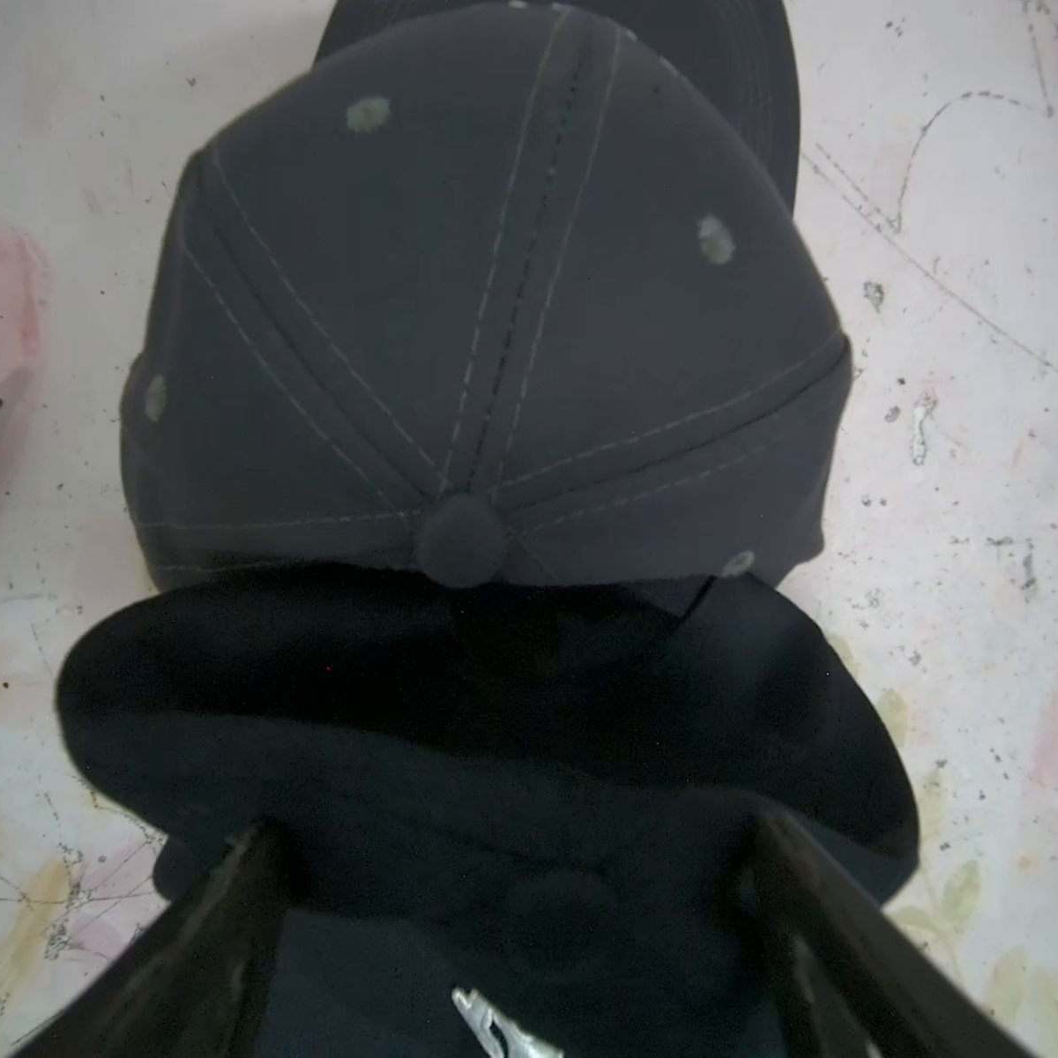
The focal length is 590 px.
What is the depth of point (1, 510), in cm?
19.0
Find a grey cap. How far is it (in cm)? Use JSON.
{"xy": [491, 358], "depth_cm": 9.3}
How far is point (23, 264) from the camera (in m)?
0.190
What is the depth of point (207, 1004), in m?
0.075
